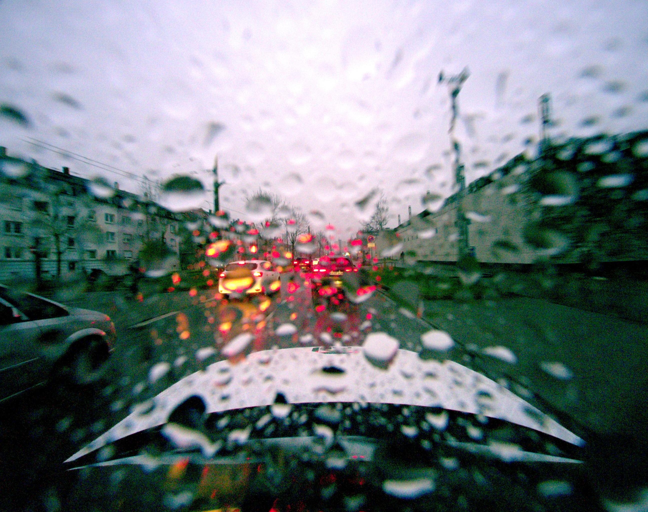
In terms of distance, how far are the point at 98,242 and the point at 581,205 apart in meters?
57.0

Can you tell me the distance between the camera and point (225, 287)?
8642 millimetres

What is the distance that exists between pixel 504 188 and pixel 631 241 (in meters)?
6.12

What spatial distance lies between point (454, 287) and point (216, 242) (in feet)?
52.0

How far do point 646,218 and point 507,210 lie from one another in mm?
5540

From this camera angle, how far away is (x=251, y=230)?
51420mm

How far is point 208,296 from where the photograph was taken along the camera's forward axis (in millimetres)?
8633

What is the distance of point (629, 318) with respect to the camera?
434cm

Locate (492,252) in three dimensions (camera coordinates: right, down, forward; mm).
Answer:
(11335, -145, 16722)

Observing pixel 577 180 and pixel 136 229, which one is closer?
pixel 577 180

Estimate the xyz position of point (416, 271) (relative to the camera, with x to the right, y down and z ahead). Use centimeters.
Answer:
(556, 108, 1529)

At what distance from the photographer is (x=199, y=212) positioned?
17.2 meters

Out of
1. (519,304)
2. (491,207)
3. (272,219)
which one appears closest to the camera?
(519,304)

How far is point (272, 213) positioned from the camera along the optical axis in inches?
989

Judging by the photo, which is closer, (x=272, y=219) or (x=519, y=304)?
(x=519, y=304)

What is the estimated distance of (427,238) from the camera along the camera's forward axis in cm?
3021

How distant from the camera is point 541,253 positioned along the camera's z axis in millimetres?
12561

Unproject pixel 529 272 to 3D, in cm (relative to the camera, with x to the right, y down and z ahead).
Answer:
(1059, 92, 1279)

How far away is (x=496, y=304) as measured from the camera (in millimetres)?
6266

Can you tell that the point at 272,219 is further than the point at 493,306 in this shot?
Yes

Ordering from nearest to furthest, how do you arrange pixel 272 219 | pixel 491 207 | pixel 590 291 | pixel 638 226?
pixel 590 291 → pixel 638 226 → pixel 491 207 → pixel 272 219

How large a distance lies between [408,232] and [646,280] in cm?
3143

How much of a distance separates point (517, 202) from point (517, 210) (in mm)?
458
